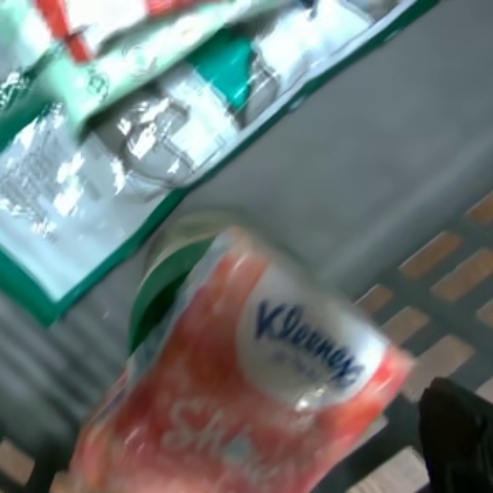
Does reaching the Kleenex pack @ (288,358) mean moving the hand left or right? From what I can see, right.
